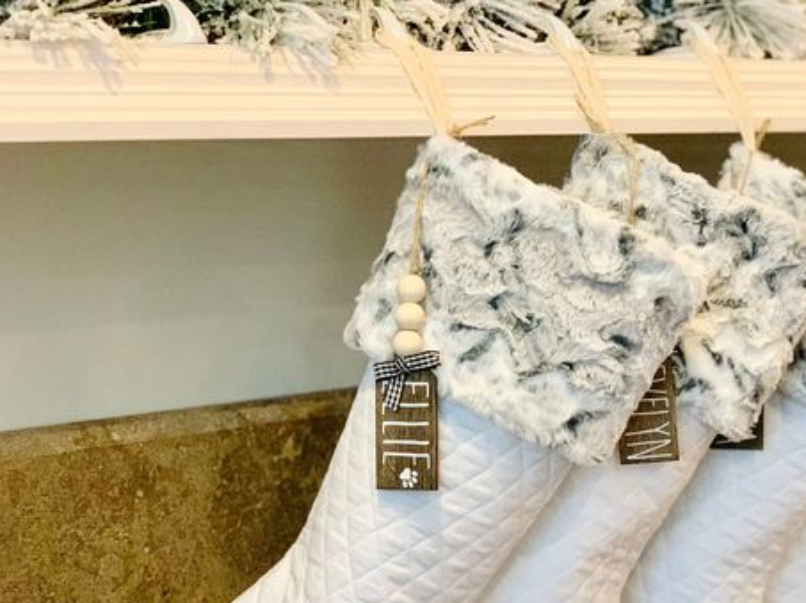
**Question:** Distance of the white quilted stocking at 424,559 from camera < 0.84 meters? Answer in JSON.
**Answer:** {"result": false}

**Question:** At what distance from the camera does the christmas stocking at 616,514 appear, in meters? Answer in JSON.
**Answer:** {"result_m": 1.65}

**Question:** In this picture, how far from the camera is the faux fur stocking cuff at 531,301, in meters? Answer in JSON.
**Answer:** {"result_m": 1.55}

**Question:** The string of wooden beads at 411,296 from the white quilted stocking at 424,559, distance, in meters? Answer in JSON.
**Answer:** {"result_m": 0.17}

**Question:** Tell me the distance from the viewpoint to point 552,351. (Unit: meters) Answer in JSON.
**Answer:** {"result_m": 1.54}

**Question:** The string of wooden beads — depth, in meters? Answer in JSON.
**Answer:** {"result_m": 1.54}

